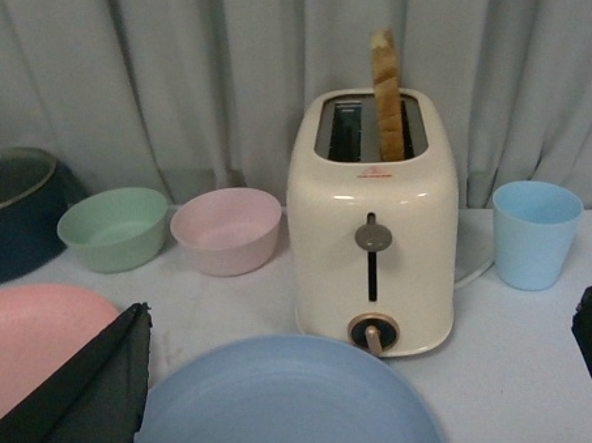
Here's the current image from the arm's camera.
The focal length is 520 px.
What is the current distance between the fingertips and the blue plate seen at (275, 414)? Answer: 319 mm
